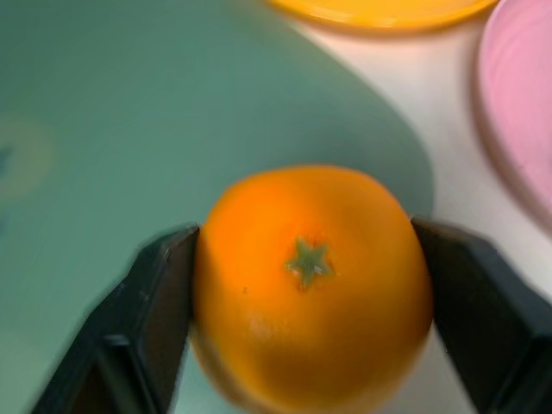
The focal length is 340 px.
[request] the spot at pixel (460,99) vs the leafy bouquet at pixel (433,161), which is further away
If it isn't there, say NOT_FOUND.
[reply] NOT_FOUND
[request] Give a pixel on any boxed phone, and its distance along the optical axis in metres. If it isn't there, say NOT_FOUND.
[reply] NOT_FOUND
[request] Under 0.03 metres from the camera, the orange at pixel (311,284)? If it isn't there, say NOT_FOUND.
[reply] No
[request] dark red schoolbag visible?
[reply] No
